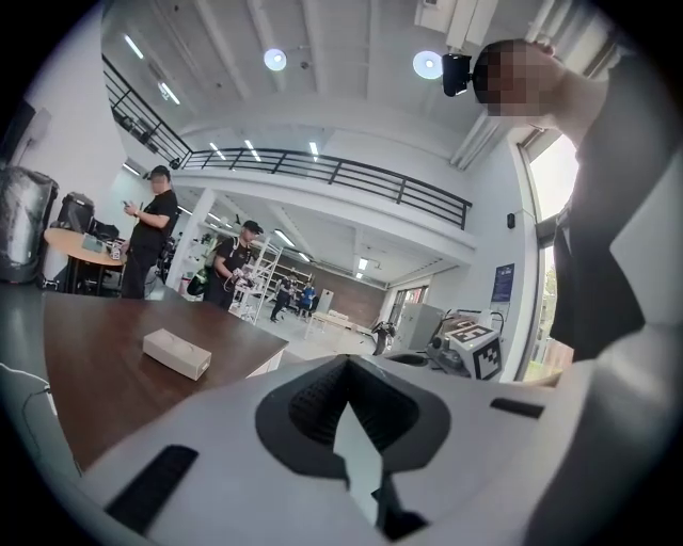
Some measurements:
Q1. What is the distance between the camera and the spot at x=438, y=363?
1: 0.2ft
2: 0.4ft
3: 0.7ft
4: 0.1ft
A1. 3

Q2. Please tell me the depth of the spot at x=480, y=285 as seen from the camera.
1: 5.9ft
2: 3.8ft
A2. 1

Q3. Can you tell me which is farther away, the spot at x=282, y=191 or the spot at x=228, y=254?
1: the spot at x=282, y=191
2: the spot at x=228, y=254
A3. 1

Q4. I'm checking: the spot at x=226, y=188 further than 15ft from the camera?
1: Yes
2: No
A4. 2

